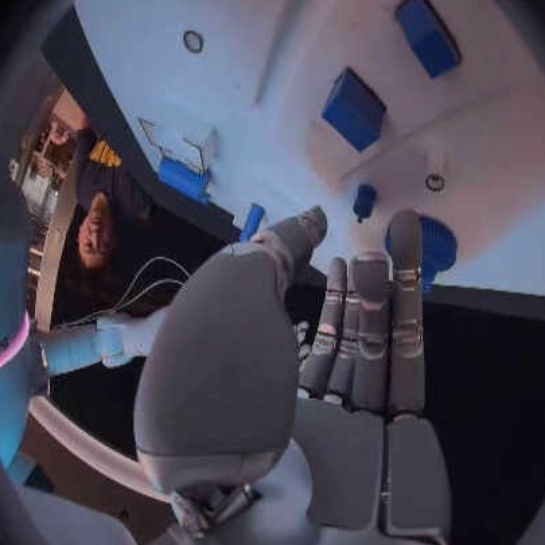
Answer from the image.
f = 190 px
Q: How far do you reckon the surface at (384, 119) is from the surface at (232, 143)?
A: ~4.6in.
Q: Where in the image do you see a smaller blue peg, and how far from the camera (in inches)? If it isn't there, say N/A.
A: (365, 201), 4.2in
